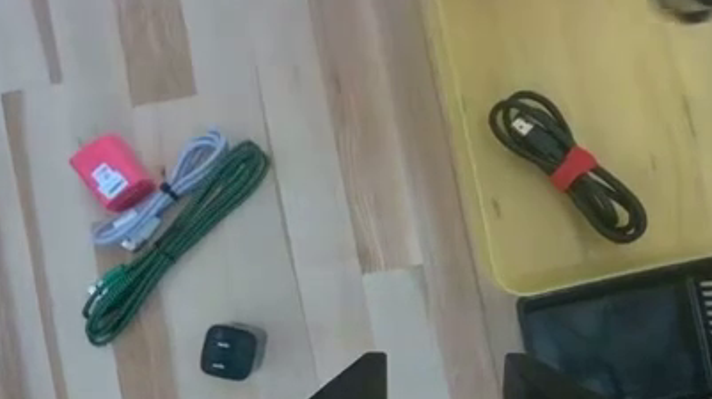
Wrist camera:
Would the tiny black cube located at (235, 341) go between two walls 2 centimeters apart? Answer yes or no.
No
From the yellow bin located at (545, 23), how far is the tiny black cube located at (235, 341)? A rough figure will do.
About 31 centimeters.
